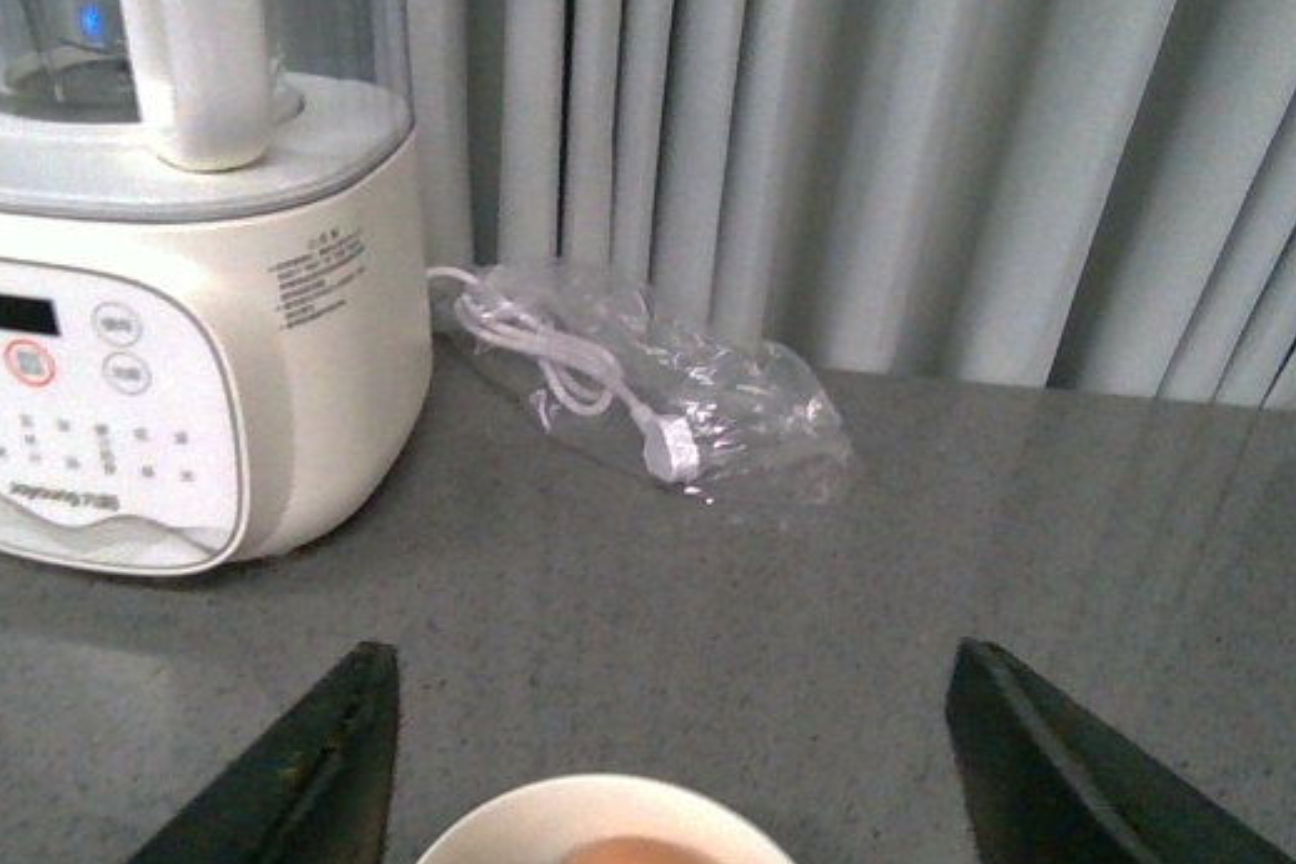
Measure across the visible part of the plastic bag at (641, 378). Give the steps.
Physical size ~ 9.0 cm
Edges: (606, 460), (668, 318)
Size in pixels = sqrt((668 - 606)**2 + (460 - 318)**2) = 155 px
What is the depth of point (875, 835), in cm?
34.0
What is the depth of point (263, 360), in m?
0.364
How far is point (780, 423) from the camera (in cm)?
50.5
